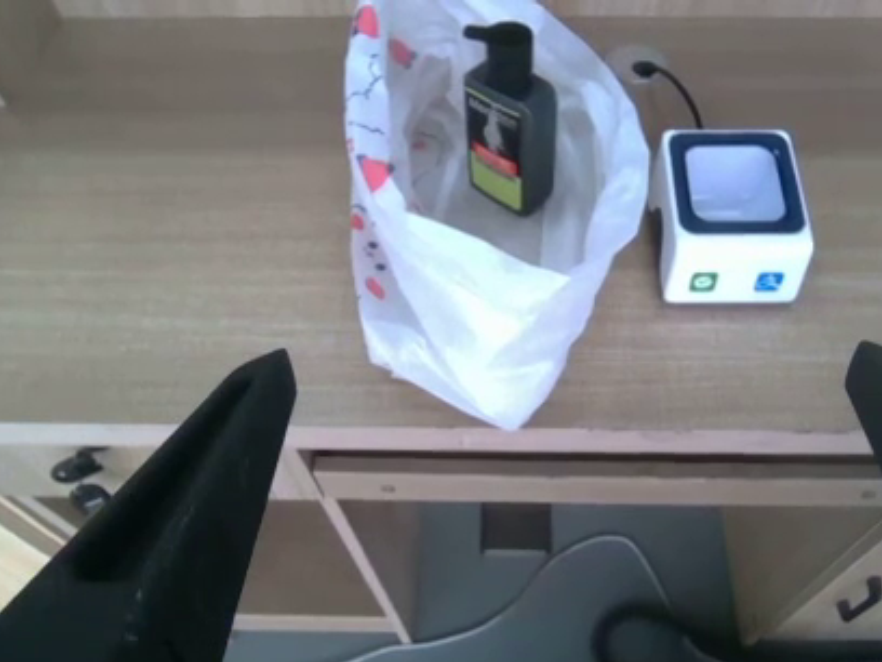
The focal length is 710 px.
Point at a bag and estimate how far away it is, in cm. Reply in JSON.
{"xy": [480, 280], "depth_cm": 35.9}
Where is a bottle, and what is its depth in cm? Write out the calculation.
Position in the image: (509, 96)
Endpoints: (465, 118), (556, 118)
Span in the image = 556 - 465 = 91 px
Actual span ≈ 6.5 cm
Distance = focal length × actual span / span in the image = 710 × 6.5 / 91 = 50.7 cm
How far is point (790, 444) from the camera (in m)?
0.452
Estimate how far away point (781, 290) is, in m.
0.485
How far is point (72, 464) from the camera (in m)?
0.490
